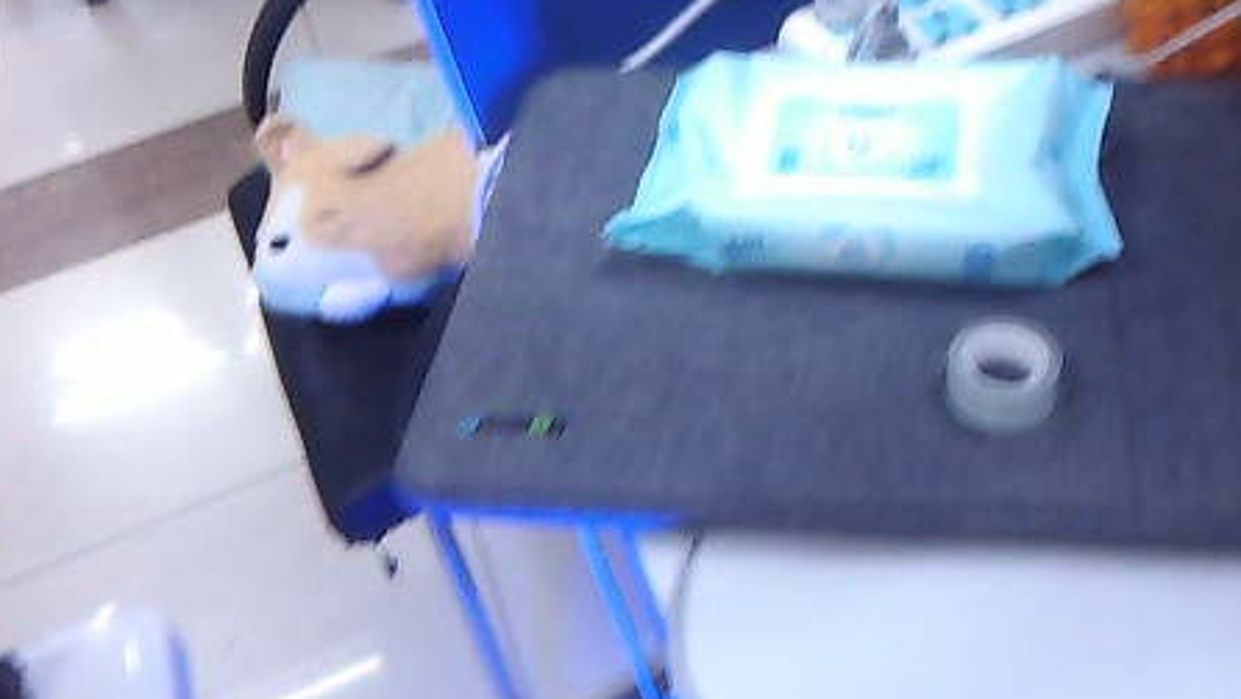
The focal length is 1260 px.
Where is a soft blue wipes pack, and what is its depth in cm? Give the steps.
Location: (955, 174)
Edge pixels: (650, 165), (1098, 173)
Size in pixels = √((1098 - 650)² + (173 - 165)²) = 448 px
True size ≈ 21.5 cm
Depth = focal length · true size / size in pixels = 1260 · 21.5 / 448 = 60.5 cm
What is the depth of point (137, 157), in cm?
224.3
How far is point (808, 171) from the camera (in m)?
0.596
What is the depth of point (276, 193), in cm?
112.5
